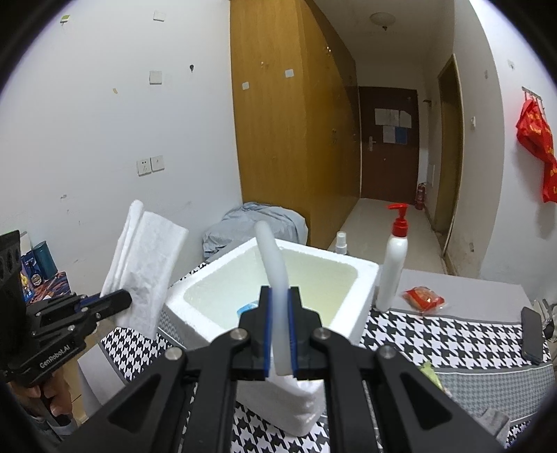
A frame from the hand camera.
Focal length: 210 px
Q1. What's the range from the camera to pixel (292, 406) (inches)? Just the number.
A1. 4.7

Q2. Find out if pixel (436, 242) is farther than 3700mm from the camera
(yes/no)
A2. No.

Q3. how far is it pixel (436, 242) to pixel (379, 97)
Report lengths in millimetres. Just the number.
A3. 2522

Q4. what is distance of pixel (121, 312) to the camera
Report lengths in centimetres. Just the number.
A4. 14.9

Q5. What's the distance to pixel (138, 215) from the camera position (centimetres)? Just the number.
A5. 16.8

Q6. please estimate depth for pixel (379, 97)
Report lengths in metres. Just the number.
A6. 2.744

